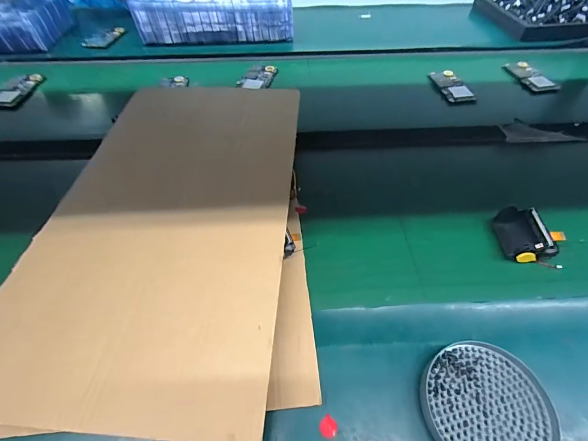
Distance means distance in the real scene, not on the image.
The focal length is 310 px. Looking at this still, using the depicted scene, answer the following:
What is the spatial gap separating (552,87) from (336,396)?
757 millimetres

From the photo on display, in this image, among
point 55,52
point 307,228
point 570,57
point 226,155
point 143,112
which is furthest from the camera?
point 570,57

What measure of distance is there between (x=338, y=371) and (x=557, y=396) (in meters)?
0.217

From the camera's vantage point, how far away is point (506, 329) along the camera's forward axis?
346 mm

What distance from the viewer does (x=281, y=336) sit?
0.333 metres

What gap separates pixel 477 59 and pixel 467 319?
681 millimetres

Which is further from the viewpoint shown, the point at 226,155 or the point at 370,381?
the point at 226,155

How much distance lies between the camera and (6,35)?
2.207 feet

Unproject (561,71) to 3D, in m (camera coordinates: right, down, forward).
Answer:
(0.718, -0.398, 0.836)

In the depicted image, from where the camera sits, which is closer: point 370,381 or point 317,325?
point 370,381

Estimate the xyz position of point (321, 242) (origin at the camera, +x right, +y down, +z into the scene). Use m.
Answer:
(0.038, 0.030, 0.425)

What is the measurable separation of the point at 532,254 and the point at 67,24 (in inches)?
42.55

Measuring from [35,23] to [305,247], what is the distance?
79.3 cm

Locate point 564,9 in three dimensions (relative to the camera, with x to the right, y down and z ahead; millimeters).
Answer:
(684, -534, 789)

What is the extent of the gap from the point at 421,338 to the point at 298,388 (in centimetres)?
14.5

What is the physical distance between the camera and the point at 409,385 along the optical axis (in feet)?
1.033

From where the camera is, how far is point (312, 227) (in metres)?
0.444

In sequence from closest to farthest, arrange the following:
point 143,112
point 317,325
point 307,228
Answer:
point 317,325
point 307,228
point 143,112

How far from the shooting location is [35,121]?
24.65 inches

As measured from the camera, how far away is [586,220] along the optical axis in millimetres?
519

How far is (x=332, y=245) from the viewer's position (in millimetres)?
423

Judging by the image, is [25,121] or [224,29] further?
[224,29]

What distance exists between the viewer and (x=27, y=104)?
0.606 metres
